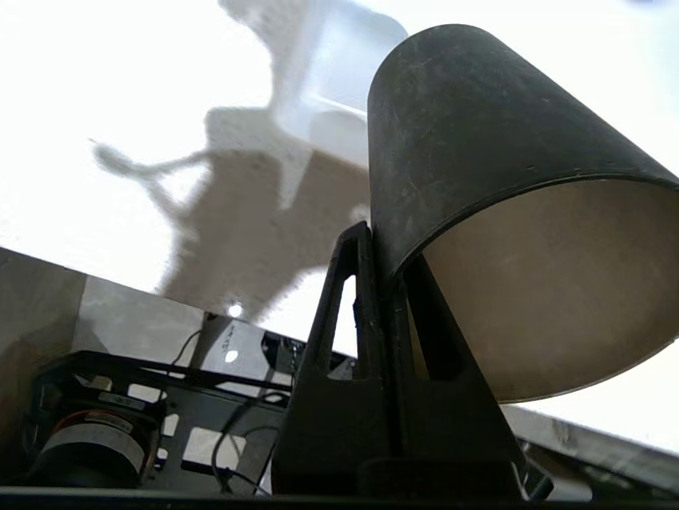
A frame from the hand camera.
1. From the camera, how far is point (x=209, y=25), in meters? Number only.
0.244
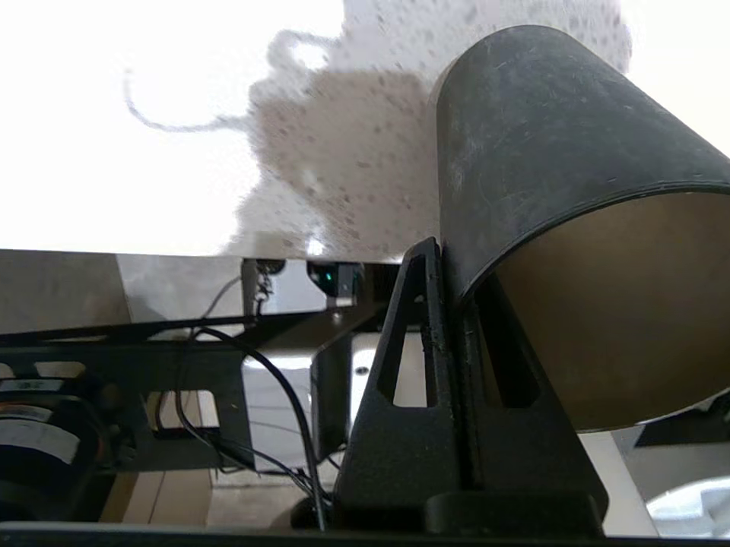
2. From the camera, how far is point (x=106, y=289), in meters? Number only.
1.266
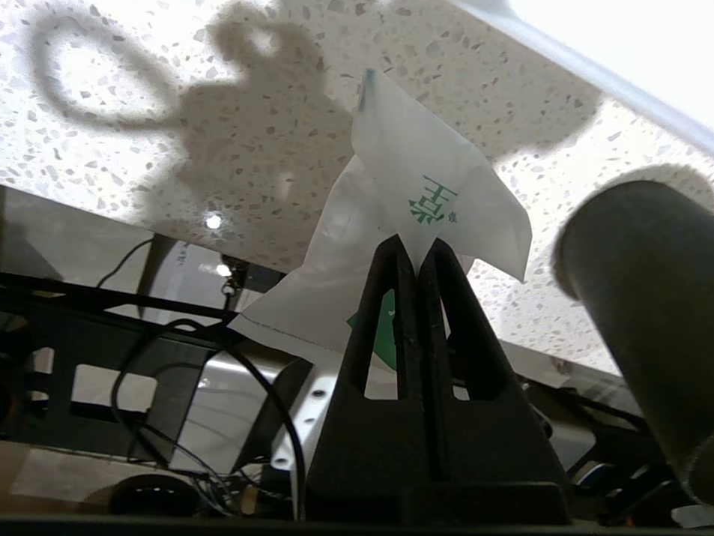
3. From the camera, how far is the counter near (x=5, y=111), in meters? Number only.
0.178
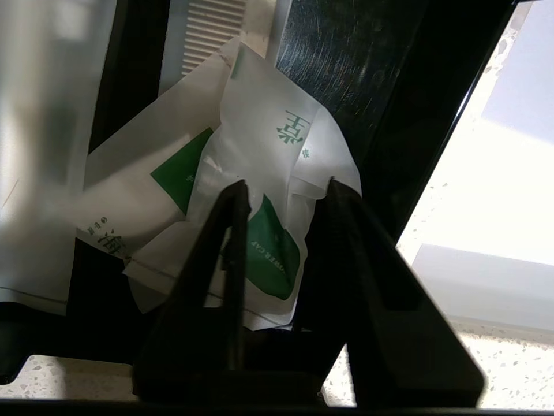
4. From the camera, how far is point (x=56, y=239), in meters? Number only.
0.141
